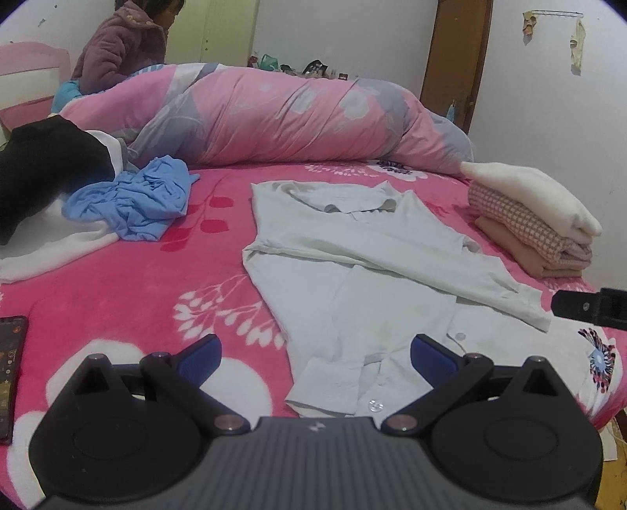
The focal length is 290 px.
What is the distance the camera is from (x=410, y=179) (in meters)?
0.81

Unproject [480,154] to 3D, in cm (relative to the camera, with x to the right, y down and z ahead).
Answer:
(114.0, -79.3, 167.7)

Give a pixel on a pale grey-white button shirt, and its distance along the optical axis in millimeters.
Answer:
(365, 267), 371 millimeters

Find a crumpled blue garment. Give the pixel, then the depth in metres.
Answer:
(133, 200), 0.365 metres

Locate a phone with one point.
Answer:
(10, 373)

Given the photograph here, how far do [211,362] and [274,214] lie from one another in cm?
35.3

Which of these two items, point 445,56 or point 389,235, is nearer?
point 389,235

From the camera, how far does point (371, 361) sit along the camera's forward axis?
0.24 m

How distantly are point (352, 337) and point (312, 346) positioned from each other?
0.133 feet

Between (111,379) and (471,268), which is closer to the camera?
(111,379)

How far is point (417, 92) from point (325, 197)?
251.6 cm

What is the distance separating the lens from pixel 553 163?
1081mm

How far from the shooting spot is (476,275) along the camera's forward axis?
0.38 metres

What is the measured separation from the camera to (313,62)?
2000 millimetres

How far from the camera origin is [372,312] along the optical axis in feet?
0.97

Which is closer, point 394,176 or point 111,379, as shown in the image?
point 111,379

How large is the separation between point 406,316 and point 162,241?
0.33 meters

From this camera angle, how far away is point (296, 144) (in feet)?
2.22

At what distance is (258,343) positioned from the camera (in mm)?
253

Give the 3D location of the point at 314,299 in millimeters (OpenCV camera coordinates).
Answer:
(-1, 32, 303)
